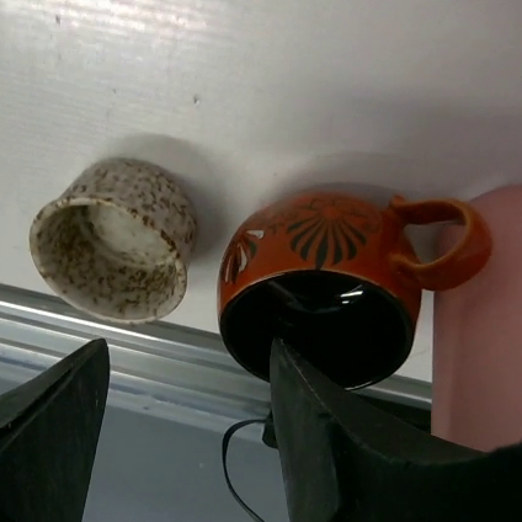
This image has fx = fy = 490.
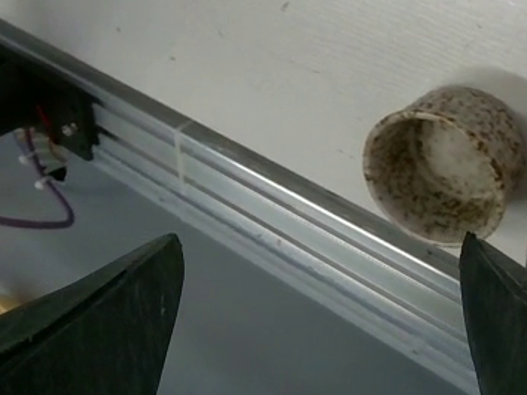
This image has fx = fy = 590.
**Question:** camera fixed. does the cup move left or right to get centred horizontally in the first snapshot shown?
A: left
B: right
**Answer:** B

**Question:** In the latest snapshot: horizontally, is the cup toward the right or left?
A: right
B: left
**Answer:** A

